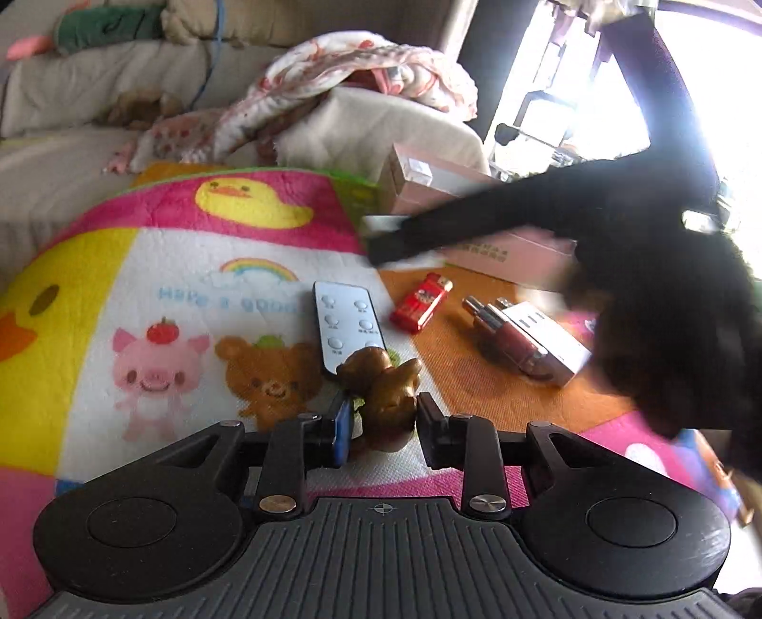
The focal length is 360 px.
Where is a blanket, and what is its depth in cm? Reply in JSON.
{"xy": [178, 291], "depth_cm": 18.5}
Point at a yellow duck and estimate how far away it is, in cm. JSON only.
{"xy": [242, 201], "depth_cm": 31.1}
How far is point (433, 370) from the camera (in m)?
0.210
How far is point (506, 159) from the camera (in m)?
2.497
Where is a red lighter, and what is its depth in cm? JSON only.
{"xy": [414, 312], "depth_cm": 23.4}
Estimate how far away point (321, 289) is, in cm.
23.0
